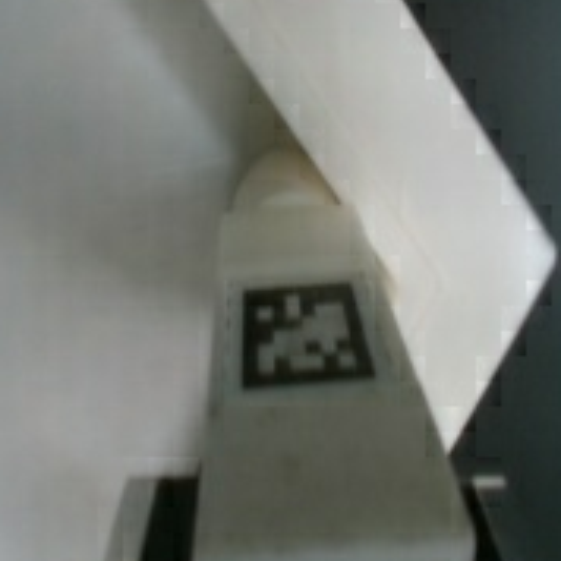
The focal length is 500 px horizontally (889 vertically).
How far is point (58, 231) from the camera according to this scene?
0.458ft

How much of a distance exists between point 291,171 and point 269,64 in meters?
0.02

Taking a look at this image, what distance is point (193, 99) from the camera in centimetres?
13.4

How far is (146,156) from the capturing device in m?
0.14

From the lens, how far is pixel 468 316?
0.400 ft

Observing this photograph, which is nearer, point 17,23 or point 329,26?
point 329,26

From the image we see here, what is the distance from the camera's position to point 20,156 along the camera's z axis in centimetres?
13.5

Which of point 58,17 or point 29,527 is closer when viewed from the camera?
point 58,17

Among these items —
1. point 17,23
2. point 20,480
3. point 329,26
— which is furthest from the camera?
point 20,480

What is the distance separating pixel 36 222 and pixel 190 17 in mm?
54

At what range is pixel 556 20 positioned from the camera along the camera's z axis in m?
0.14

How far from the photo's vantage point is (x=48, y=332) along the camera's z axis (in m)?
0.15

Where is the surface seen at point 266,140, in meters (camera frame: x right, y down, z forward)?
(-0.004, -0.022, 0.137)

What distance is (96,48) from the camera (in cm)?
13.0

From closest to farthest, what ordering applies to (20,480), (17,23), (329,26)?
(329,26)
(17,23)
(20,480)

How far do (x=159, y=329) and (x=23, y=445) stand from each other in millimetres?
47

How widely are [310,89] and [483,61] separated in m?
0.06

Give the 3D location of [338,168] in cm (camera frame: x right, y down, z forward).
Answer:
(1.3, -1.4, 11.3)

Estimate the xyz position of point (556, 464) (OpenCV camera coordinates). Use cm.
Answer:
(9.1, 3.4, 16.7)

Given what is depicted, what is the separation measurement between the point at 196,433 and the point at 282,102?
0.07m

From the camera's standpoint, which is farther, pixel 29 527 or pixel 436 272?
pixel 29 527

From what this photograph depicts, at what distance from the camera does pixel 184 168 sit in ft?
0.45
